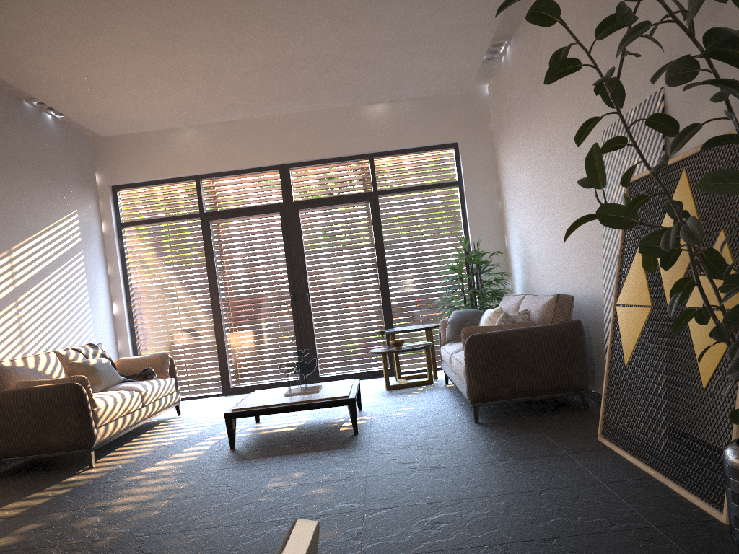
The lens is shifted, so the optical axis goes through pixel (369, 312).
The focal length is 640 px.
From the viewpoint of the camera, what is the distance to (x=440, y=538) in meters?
2.75

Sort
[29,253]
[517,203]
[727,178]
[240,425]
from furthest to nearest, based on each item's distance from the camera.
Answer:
[517,203]
[29,253]
[240,425]
[727,178]

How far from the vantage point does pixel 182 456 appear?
4.99m

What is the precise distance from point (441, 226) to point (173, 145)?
11.9ft

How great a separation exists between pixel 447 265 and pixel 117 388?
4313 mm

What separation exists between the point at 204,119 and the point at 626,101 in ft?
17.2

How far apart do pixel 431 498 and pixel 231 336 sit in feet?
18.5

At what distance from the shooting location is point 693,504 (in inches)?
110

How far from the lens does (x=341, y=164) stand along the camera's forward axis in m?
8.37

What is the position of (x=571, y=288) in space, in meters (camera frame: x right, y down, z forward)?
(1.78, -0.21, 5.64)

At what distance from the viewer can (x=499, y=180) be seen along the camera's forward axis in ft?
26.7

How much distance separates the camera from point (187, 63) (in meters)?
5.92

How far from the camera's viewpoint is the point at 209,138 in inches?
323

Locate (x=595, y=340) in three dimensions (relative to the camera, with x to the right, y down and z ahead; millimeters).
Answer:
(1821, 225, 5143)

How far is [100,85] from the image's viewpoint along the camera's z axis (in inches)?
245

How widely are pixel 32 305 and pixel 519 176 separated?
17.2 ft

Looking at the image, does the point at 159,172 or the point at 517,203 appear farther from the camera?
the point at 159,172

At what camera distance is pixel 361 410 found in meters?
6.10

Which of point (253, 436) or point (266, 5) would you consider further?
point (253, 436)

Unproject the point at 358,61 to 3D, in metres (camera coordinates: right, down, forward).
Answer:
(-0.11, -2.51, 6.41)

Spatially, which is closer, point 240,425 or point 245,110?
point 240,425

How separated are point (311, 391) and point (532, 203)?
10.0 feet

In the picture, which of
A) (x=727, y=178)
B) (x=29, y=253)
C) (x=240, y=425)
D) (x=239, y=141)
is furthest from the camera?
(x=239, y=141)
